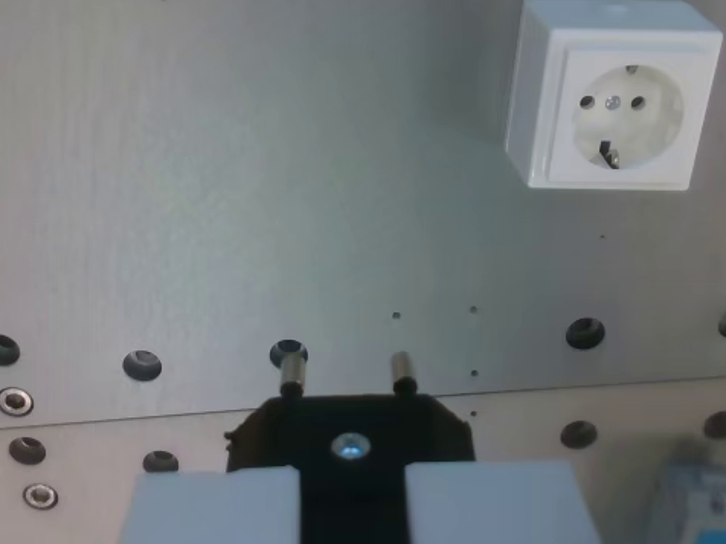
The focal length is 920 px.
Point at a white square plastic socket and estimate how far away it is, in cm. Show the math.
Pixel: (612, 76)
Opposite edges: (511, 91), (707, 96)
Apparent size = √((707 - 511)² + (96 - 91)²) = 196 px
True size ≈ 7.4 cm
Distance = focal length · true size / apparent size = 920 · 7.4 / 196 = 34.7 cm
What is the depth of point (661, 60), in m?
0.325
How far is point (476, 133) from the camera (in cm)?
39.1
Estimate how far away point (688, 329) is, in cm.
43.9
